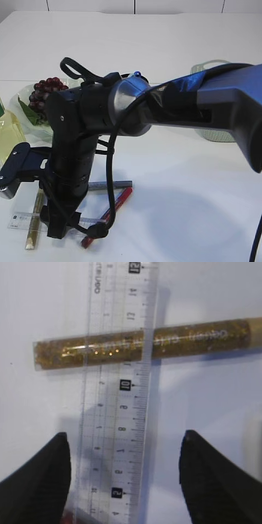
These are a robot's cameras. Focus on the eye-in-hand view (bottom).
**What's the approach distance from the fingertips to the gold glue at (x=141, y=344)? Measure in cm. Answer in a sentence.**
For the fingertips to be even with the gold glue at (x=141, y=344), the arm must advance 1.6 centimeters.

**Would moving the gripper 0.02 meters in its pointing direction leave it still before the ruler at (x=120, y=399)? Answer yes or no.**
No

